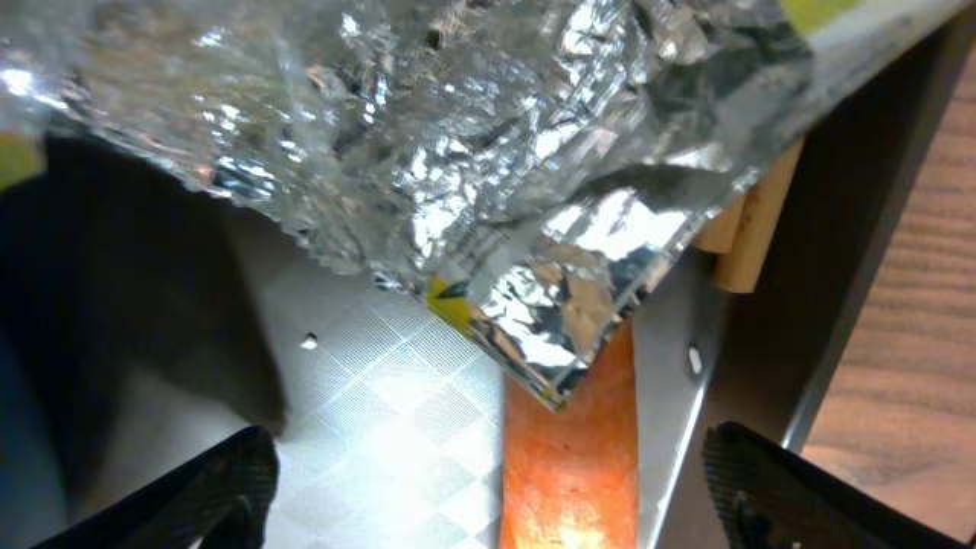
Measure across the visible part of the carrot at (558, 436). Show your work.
True size ≈ 2.3 cm
Endpoints: (505, 436), (636, 436)
Size in pixels = 636 - 505 = 131 px
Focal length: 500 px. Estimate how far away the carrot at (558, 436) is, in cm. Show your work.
Distance from the camera = focal length × true size / size in pixels = 500 × 2.3 / 131 = 8.8 cm
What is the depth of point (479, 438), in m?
0.107
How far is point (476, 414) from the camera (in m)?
0.105
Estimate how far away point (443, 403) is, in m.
0.103
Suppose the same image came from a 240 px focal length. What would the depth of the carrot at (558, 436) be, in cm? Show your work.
Distance from the camera = focal length × true size / size in pixels = 240 × 2.3 / 131 = 4.2 cm
